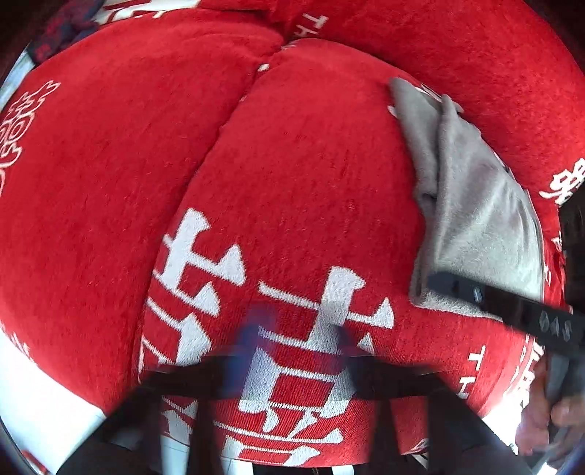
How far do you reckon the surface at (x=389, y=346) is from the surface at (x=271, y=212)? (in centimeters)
13.1

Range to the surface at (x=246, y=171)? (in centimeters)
15.5

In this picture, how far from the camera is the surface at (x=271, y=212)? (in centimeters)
14.8

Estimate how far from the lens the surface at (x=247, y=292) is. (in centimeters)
13.7

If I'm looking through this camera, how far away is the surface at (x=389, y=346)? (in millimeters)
147

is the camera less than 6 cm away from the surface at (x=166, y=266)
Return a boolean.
false

